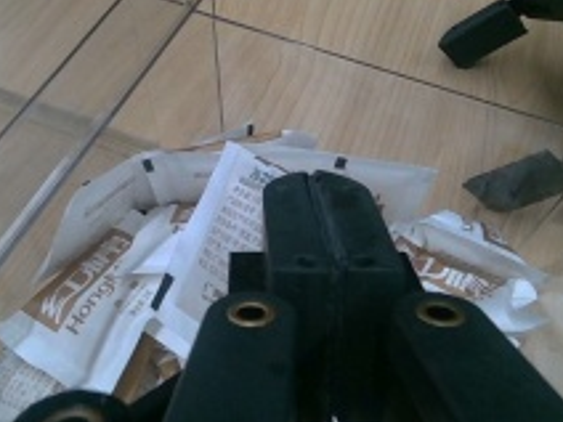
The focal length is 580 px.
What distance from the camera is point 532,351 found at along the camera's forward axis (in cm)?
17.9

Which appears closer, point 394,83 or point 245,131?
point 394,83

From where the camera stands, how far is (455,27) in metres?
0.306

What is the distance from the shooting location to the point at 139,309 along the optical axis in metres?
0.178

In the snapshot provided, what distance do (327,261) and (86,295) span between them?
0.124 metres

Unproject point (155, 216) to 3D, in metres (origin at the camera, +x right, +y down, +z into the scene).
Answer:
(-0.047, 0.002, 0.211)

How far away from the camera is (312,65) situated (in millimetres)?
189

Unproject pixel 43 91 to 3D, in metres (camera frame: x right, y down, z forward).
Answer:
(-0.069, -0.035, 0.162)

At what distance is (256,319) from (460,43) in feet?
0.889

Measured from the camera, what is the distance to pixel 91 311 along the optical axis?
0.181 metres

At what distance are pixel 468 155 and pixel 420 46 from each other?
15.6 centimetres

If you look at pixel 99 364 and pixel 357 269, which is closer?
pixel 357 269

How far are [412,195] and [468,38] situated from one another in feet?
0.465

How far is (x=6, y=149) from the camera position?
0.492 ft

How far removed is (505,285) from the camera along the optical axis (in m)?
0.175

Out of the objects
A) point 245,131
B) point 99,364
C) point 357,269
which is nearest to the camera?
point 357,269

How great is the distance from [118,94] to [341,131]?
3.30 inches

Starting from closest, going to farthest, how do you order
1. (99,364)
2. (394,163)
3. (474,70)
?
(99,364) → (394,163) → (474,70)

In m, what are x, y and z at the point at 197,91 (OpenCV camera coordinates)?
(-0.031, -0.044, 0.208)

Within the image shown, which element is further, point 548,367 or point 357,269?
point 548,367

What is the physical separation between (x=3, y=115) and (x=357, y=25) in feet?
0.677

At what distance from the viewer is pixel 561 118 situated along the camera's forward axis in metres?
0.307

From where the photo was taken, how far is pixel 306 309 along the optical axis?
0.268 feet
